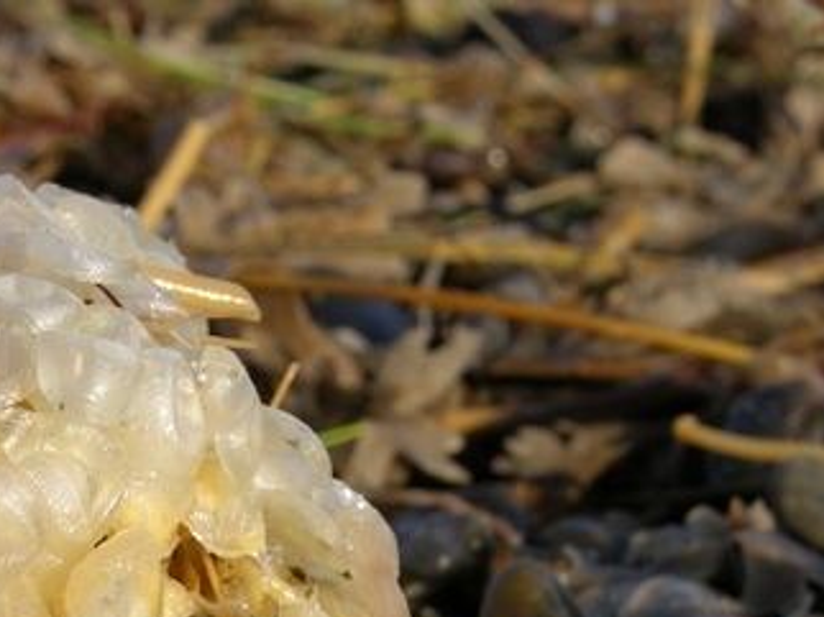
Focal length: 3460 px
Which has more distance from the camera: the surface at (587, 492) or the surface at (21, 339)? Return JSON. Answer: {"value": "surface at (587, 492)"}
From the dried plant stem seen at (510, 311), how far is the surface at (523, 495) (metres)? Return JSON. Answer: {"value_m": 0.02}
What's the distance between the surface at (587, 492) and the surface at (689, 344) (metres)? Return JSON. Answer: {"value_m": 0.02}
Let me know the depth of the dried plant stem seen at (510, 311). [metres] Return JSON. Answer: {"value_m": 0.39}
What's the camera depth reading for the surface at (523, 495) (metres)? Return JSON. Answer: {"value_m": 0.38}
